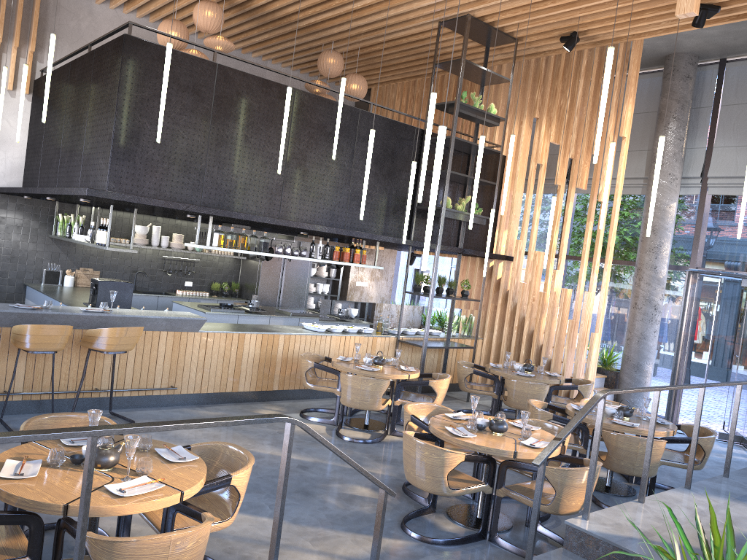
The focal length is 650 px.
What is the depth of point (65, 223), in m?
10.668
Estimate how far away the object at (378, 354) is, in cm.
832.1
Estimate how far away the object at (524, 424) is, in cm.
523.5
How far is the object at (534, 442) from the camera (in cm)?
514.5
